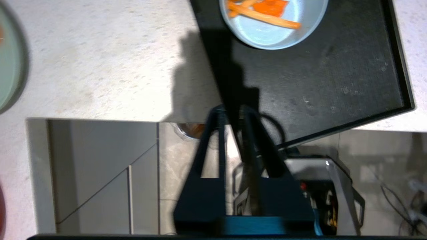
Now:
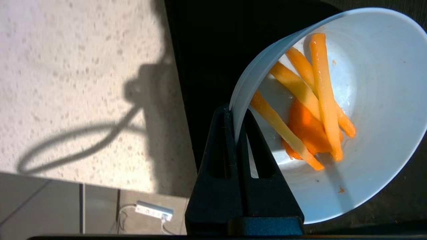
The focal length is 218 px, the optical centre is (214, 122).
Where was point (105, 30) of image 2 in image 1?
[147, 30]
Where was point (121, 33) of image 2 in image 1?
[156, 30]
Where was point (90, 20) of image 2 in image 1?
[139, 26]
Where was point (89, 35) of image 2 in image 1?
[139, 35]
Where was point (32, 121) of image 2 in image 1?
[110, 91]
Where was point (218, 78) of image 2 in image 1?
[211, 42]
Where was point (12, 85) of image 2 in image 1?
[101, 71]
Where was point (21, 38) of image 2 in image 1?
[106, 44]
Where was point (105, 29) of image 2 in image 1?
[147, 29]
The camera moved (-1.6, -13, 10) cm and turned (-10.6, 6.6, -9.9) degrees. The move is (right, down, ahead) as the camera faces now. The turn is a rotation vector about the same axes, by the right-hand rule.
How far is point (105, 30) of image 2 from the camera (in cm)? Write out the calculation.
In image 1: (147, 30)
Lens distortion: small
Corrected for the turn = (147, 30) rotated by (10.6, -6.6, 9.9) degrees = (133, -42)
Parallax in y = -42 − 30 = -72 px
Pixels from centre = -42 − 122 = -164 px
Depth = (focal length × move down − pixels from centre × move ahead) / parallax = (218 × (-13) − (-164) × 10) / (-72) = (-2834 − (-1640)) / (-72) = -1194 / (-72) = 16.6 cm
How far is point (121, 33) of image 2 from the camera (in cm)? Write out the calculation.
In image 1: (156, 30)
Lens distortion: small
Corrected for the turn = (156, 30) rotated by (10.6, -6.6, 9.9) degrees = (143, -39)
Parallax in y = -39 − 33 = -72 px
Pixels from centre = -39 − 122 = -161 px
Depth = (focal length × move down − pixels from centre × move ahead) / parallax = (218 × (-13) − (-161) × 10) / (-72) = (-2834 − (-1610)) / (-72) = -1224 / (-72) = 17.0 cm
